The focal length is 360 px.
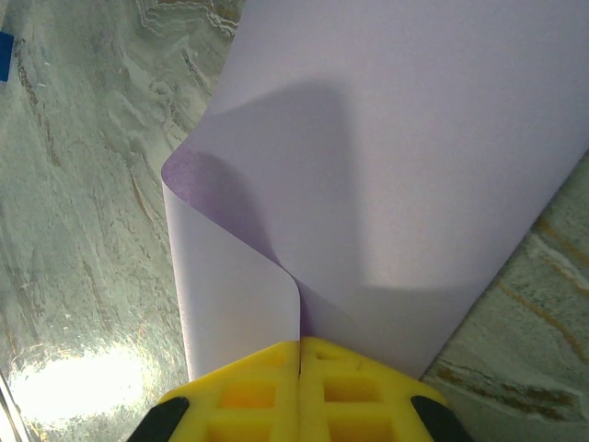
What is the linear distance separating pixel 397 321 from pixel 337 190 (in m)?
0.035

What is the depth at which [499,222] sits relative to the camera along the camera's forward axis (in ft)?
0.227

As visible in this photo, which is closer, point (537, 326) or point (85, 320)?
point (537, 326)

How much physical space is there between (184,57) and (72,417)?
0.187 meters

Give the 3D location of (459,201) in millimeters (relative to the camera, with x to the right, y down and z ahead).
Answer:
(34, -4, 74)

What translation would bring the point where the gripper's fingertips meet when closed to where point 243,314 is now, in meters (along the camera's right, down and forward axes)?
(-0.017, -0.007, 0.016)

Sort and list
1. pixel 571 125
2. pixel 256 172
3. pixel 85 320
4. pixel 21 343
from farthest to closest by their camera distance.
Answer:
pixel 21 343, pixel 85 320, pixel 256 172, pixel 571 125

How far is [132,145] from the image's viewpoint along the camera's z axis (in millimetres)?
151

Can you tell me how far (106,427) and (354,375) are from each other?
0.150m

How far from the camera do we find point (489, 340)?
7.1 cm

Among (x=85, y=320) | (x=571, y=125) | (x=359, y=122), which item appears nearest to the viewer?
(x=571, y=125)

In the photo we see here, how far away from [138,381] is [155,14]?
0.149 m

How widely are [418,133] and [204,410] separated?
0.069 meters

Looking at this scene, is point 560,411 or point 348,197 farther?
point 348,197

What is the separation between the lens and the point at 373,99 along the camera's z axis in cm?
8.5

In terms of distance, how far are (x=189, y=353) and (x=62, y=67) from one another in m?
0.174

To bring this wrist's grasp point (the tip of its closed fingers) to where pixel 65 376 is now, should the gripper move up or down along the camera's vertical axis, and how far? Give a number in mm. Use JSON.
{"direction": "down", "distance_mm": 48}

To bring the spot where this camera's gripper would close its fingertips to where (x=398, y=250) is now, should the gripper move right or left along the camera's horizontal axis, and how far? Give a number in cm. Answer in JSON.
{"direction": "right", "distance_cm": 2.2}

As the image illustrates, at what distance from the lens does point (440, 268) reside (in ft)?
0.248

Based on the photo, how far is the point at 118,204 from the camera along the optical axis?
158mm

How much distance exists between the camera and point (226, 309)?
114 millimetres

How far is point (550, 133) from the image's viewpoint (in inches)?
2.54

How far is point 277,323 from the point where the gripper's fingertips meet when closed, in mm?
12

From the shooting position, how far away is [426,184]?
0.078m

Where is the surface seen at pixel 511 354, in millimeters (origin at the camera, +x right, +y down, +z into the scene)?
(41, 25, 68)

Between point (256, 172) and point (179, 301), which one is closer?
point (256, 172)

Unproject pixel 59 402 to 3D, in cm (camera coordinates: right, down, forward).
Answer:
(-13.0, 10.0, 19.6)
